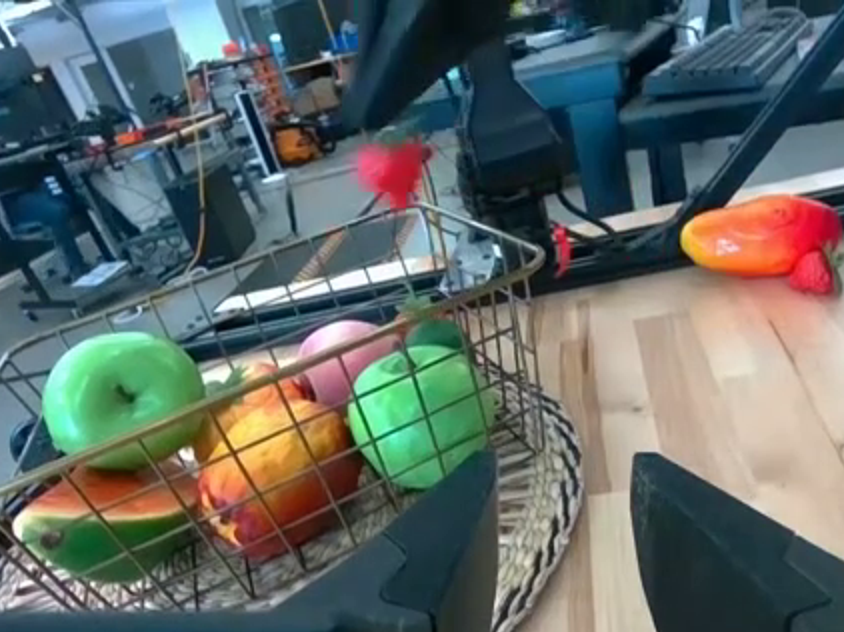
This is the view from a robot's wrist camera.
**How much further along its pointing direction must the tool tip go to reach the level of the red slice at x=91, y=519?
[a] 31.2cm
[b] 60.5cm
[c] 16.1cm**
c

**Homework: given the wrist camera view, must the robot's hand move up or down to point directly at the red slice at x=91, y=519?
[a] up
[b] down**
b

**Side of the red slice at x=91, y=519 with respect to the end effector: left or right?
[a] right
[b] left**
b

